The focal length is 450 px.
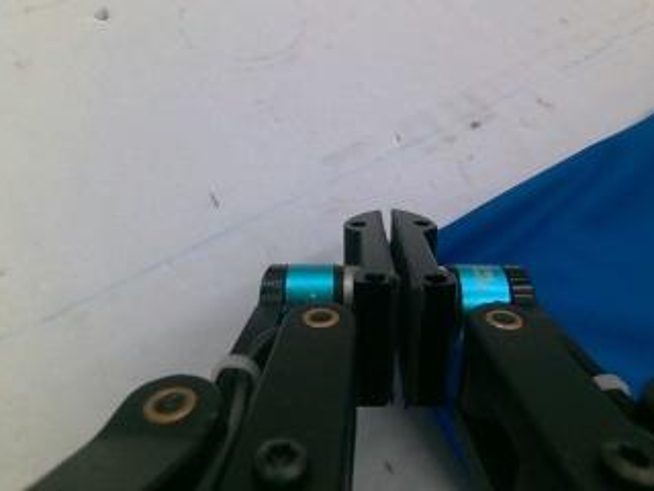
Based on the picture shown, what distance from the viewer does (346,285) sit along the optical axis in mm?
86

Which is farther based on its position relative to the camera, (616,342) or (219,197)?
(219,197)

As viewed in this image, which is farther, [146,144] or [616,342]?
[146,144]

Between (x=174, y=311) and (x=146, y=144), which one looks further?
(x=146, y=144)

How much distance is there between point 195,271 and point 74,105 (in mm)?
78

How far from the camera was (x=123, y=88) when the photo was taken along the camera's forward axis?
159 millimetres

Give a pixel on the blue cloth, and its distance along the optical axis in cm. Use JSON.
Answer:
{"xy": [650, 224], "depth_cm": 13.8}

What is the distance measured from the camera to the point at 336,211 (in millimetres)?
138

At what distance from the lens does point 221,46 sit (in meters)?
0.17

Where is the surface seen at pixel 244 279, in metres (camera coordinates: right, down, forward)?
(-0.023, 0.009, 0.126)

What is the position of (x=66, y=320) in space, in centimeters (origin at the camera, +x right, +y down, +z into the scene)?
(-6.8, 2.0, 11.9)

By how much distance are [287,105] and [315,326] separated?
0.11m

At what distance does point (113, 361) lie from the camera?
11.4 centimetres

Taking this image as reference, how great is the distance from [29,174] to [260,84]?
8.0 centimetres

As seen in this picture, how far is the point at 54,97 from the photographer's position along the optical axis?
15.6cm

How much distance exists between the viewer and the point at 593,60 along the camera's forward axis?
0.18 m

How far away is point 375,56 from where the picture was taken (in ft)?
0.57

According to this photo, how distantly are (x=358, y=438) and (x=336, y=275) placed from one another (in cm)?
4.6
